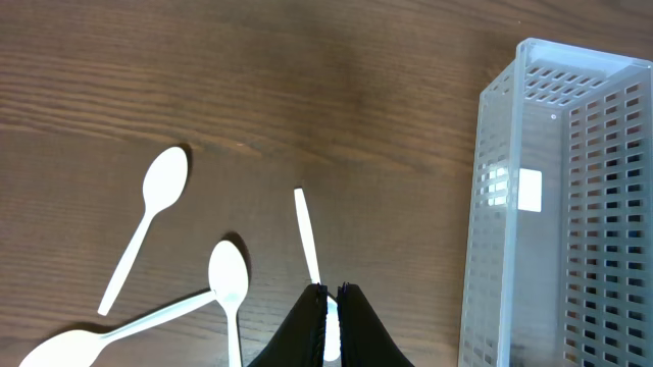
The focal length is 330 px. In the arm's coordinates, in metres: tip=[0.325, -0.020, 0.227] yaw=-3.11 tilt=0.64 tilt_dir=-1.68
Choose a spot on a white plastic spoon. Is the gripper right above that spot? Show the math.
White plastic spoon: at (230, 281)
Spot straight below the gripper: (301, 260)
Error right in the image ≈ -0.067 m
Error up in the image ≈ -0.020 m
Image right, in the arm's axes = (cos(yaw), sin(yaw)) = (cos(-3.11), sin(-3.11)) = (-1.000, -0.032)
Image up, in the arm's axes = (-sin(yaw), cos(yaw)) = (0.032, -1.000)
Move = error right * image right + error up * image up = -0.067 * (-1.000, -0.032) + (-0.020) * (0.032, -1.000) = (0.066, 0.022) m
New position = tip + move = (0.325, -0.020) + (0.066, 0.022) = (0.391, 0.002) m
Length of the move = sqrt(0.066^2 + 0.022^2) = 0.070 m
Lined up (within 0.02 m)? 0.070 >= 0.02, so no
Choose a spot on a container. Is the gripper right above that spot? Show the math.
Container: at (558, 307)
Spot straight below the gripper: (301, 260)
Error right in the image ≈ 0.266 m
Error up in the image ≈ -0.045 m
Image right, in the arm's axes = (cos(yaw), sin(yaw)) = (cos(-3.11), sin(-3.11)) = (-1.000, -0.032)
Image up, in the arm's axes = (-sin(yaw), cos(yaw)) = (0.032, -1.000)
Move = error right * image right + error up * image up = 0.266 * (-1.000, -0.032) + (-0.045) * (0.032, -1.000) = (-0.267, 0.036) m
New position = tip + move = (0.325, -0.020) + (-0.267, 0.036) = (0.058, 0.016) m
Length of the move = sqrt((-0.267)^2 + 0.036^2) = 0.269 m
Lined up (within 0.02 m)? 0.269 >= 0.02, so no
